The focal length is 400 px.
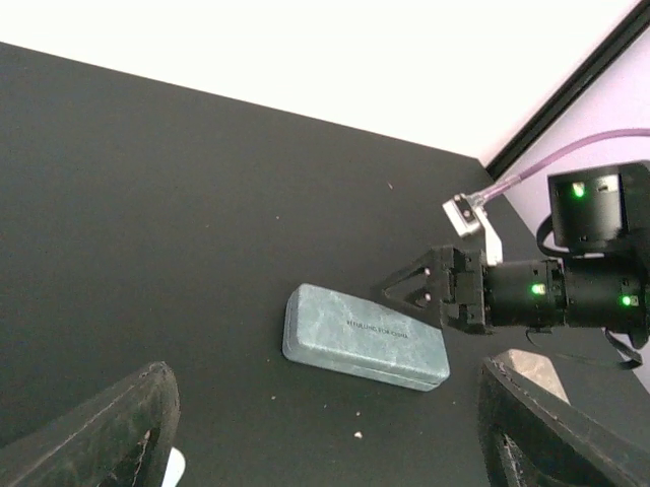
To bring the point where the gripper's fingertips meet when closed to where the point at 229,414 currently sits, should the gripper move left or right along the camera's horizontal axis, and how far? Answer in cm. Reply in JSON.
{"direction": "left", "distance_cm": 7.4}

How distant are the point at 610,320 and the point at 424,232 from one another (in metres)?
0.305

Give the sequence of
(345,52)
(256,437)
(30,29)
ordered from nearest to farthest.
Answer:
(256,437) → (30,29) → (345,52)

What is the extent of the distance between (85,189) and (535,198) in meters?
0.782

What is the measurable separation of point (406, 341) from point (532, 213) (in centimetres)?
56.5

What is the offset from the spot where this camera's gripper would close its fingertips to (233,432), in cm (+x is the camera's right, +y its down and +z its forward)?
(-7.0, 10.5, 19.8)

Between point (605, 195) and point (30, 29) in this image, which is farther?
point (30, 29)

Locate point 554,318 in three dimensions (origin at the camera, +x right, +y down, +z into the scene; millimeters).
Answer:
(178, 56, 308)

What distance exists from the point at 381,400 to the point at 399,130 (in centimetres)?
51.8

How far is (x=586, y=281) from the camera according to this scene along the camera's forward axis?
0.960 feet

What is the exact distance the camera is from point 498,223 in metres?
0.700

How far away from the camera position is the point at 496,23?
0.615 metres

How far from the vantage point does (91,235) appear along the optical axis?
0.344 metres

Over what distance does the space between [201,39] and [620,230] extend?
0.510m

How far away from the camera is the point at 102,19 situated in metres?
0.468

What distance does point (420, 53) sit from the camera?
620 millimetres

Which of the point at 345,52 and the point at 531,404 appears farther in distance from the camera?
the point at 345,52

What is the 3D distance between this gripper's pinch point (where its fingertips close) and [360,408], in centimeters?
28.0

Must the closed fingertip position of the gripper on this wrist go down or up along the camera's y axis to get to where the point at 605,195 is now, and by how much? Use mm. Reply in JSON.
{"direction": "up", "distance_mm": 68}

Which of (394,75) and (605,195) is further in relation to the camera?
(394,75)

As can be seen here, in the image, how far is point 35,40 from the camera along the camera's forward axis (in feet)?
1.530

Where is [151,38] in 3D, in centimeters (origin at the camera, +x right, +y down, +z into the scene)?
(-22.1, -26.4, 49.8)

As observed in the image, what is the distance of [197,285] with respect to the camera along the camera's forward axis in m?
0.358

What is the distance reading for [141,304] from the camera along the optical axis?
0.324m

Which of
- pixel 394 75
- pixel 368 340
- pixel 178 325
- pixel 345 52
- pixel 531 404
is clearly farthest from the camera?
pixel 394 75

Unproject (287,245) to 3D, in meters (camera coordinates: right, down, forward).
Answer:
(-0.042, -0.002, 0.441)

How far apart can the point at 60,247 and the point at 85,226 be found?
0.029 m
